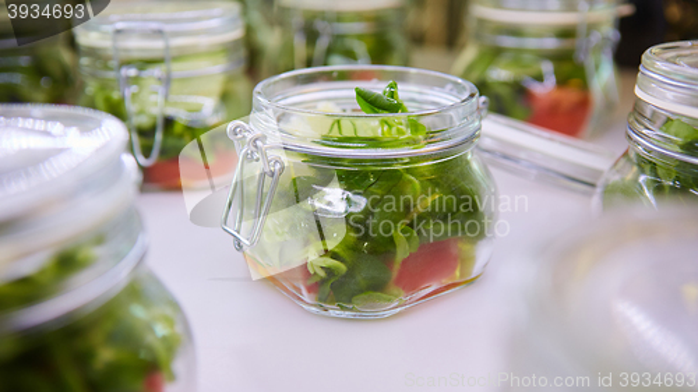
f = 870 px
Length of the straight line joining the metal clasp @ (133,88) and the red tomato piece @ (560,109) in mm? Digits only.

252

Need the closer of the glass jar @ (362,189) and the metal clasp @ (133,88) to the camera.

glass jar

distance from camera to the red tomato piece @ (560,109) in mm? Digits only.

529

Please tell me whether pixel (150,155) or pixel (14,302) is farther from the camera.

pixel (150,155)

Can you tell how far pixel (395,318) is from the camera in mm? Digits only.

365

